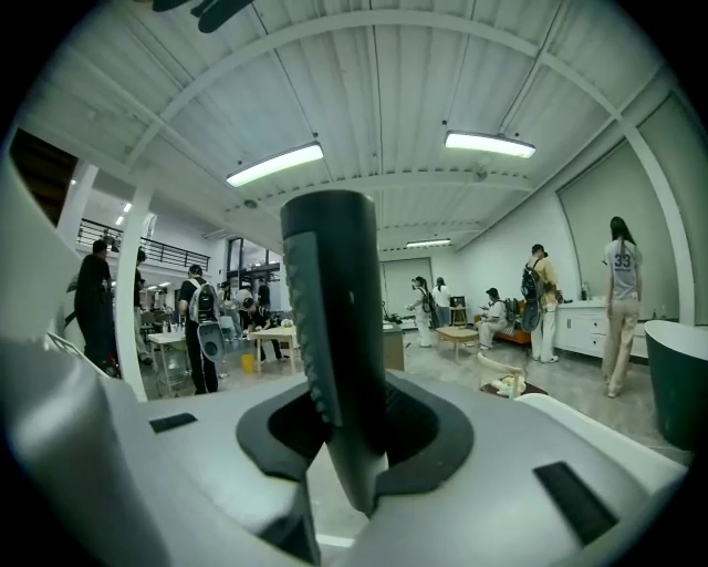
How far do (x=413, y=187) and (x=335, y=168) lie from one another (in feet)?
4.37

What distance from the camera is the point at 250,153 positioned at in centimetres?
149.1

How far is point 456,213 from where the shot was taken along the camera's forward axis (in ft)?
10.90

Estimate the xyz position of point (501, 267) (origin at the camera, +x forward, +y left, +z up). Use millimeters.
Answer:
(3223, -3432, 415)

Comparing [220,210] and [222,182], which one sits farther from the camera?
[220,210]

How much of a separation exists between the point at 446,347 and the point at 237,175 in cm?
450.2

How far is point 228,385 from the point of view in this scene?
182.4cm

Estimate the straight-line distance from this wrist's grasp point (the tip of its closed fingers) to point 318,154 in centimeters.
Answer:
192.0

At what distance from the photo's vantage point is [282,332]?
2.20 meters

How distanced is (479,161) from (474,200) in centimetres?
121.2

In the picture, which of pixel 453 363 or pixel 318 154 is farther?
pixel 453 363

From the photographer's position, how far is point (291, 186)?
225.9cm

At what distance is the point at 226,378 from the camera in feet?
6.76

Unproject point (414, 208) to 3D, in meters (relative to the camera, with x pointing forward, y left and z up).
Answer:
(3.191, -1.190, 1.580)

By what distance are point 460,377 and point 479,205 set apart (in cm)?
337.9

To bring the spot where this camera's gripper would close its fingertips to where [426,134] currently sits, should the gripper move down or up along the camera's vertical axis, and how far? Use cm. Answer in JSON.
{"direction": "up", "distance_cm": 179.9}

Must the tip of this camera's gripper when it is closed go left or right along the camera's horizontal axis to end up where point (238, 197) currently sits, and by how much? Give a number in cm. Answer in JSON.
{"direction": "left", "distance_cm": 195.8}

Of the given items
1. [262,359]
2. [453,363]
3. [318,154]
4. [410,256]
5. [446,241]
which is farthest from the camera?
[410,256]

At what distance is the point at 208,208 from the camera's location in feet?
7.01

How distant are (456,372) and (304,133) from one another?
11.639 feet

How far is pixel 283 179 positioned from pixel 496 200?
4013 millimetres

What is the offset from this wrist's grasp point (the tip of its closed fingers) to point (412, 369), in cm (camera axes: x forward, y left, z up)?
(225.9, -86.3, -125.7)

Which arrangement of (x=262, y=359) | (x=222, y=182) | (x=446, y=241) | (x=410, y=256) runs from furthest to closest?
(x=410, y=256) > (x=446, y=241) > (x=262, y=359) > (x=222, y=182)

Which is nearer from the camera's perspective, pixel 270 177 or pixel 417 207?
pixel 270 177

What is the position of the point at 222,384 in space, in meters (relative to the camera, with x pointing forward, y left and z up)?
(1.822, 1.944, -1.451)

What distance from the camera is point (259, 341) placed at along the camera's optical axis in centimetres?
228.2

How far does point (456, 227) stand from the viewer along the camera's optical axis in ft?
12.59
